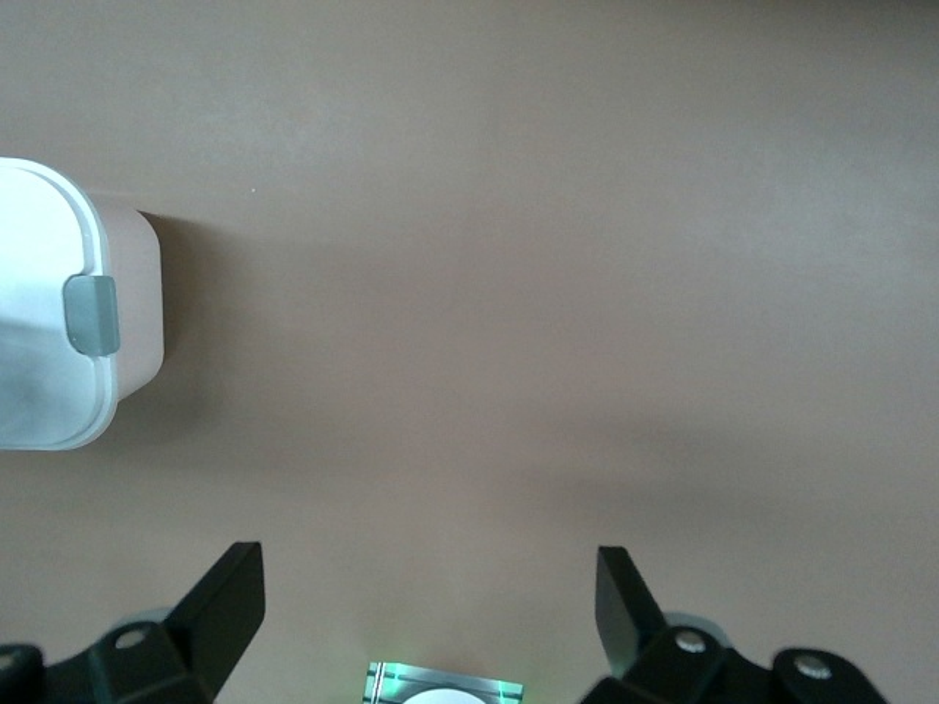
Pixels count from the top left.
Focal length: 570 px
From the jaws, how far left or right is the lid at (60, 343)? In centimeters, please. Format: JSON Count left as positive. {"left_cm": 31.9}
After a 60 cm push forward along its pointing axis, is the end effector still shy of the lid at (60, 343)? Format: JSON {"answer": false}
